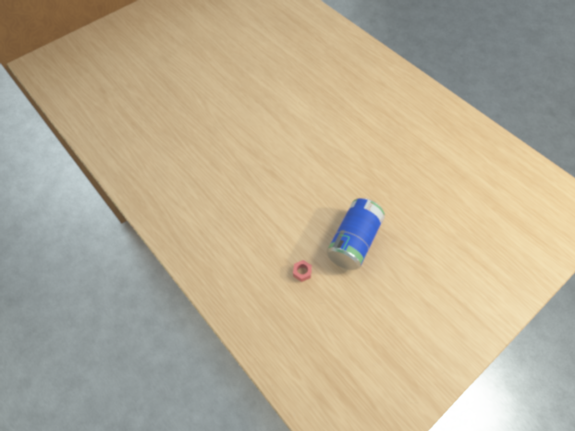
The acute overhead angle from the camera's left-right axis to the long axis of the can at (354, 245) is 62 deg.
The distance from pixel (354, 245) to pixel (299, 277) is 5 inches.
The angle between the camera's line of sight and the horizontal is 60 deg.
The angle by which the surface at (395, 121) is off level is 0 deg.
